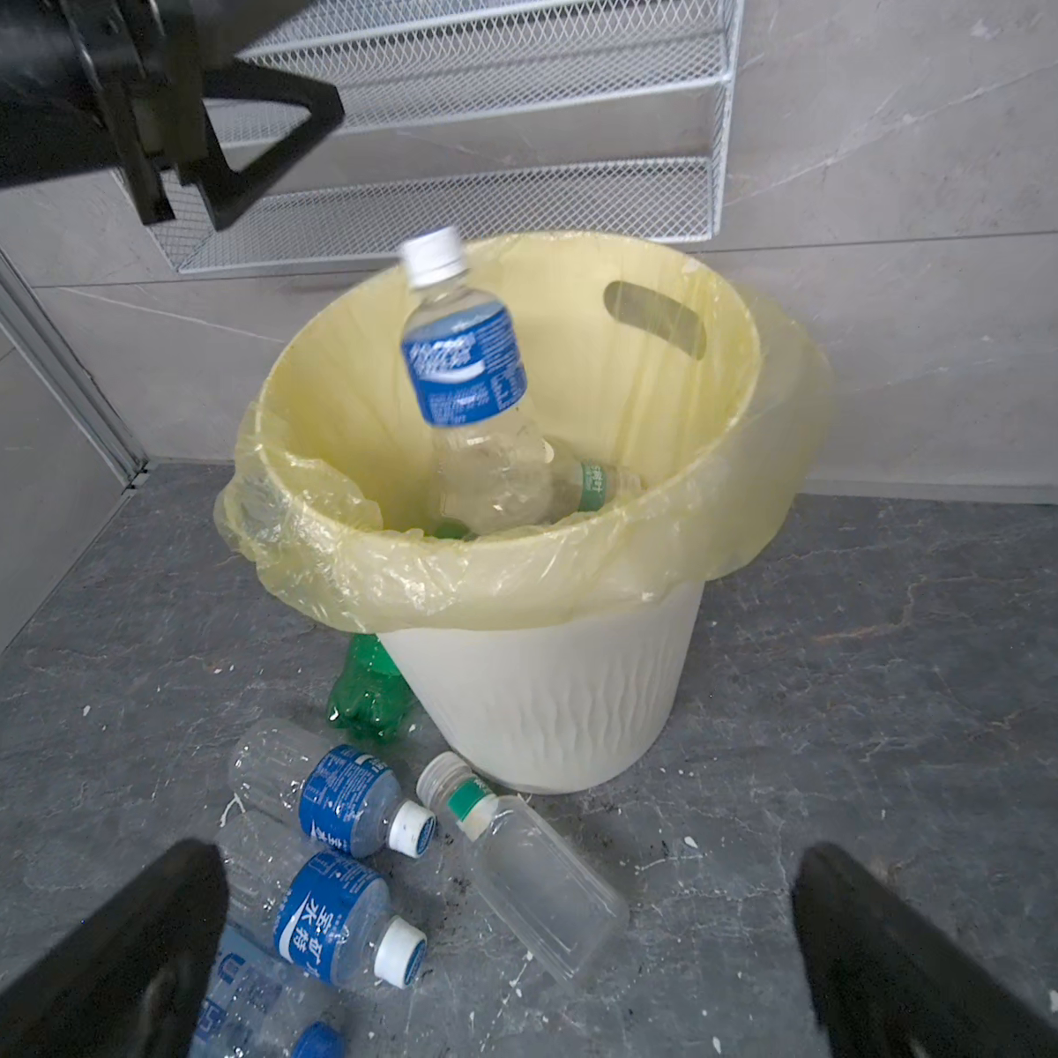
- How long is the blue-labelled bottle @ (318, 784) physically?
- A ruler laid along the blue-labelled bottle @ (318, 784) would read about 166 millimeters.
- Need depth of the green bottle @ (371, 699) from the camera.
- From where the picture was taken, the green bottle @ (371, 699) is about 473 millimeters away.
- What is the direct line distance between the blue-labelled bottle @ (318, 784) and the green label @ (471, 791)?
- The green label @ (471, 791) lies at a distance from the blue-labelled bottle @ (318, 784) of about 109 millimeters.
